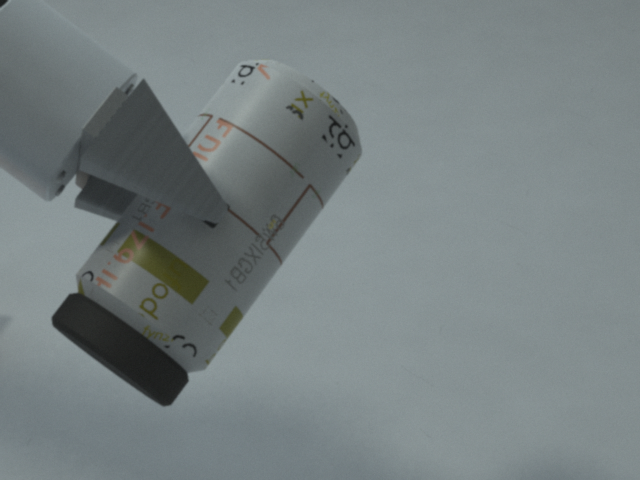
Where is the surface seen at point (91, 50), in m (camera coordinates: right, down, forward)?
(-0.082, -0.068, 0.471)

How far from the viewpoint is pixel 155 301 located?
1.533 feet

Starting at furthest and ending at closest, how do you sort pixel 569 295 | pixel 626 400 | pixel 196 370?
pixel 569 295 → pixel 626 400 → pixel 196 370

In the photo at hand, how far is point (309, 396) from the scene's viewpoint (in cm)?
71.1

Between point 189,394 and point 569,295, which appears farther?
point 569,295

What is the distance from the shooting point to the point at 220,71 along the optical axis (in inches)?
42.47

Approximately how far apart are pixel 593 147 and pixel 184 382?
52.4cm

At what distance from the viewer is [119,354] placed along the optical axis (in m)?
0.47

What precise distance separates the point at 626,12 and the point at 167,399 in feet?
2.54

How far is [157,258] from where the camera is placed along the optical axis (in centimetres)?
47.1

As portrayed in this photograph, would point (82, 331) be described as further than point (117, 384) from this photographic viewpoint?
No

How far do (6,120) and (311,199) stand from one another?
0.378 ft

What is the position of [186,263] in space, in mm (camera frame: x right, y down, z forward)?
(-48, 8, 471)

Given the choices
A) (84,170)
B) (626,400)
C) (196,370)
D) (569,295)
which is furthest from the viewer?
(569,295)

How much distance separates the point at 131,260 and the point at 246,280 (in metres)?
0.04

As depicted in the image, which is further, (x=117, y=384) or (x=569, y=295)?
(x=569, y=295)

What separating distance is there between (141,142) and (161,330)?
0.07 metres

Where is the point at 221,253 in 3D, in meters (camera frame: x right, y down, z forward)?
(-0.036, 0.005, 0.475)

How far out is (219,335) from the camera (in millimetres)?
485

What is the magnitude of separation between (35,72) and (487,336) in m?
0.37

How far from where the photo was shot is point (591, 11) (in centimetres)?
114.5

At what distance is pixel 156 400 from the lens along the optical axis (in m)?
0.49

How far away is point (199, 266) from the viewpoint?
0.47 m
